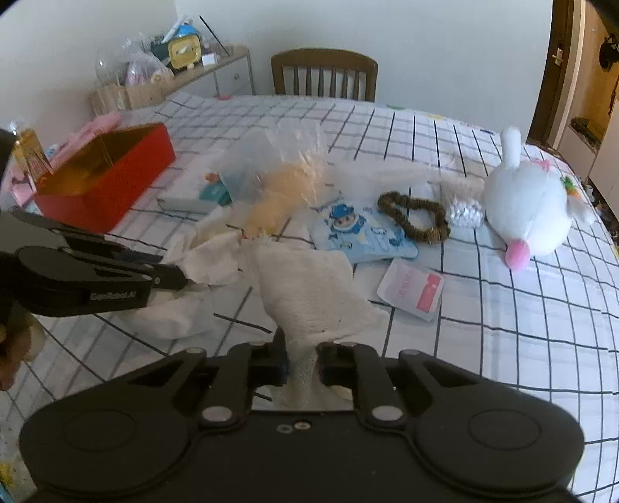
Would you mind estimating how wide the plastic bag near x=271, y=171 is, in inches? Just the number.
Answer: 4.4
Which has the larger distance to the camera, the plastic bag near x=271, y=171 or the white cloth near x=308, y=294?
Answer: plastic bag
In the actual world, the white cloth near x=308, y=294 is how far from the tissue box near x=93, y=189, in inches? Just the number.
Answer: 11.8
Where along the depth axis is the tissue box near x=93, y=189, counting from the camera, in inches? Just the number.
Answer: 10.3
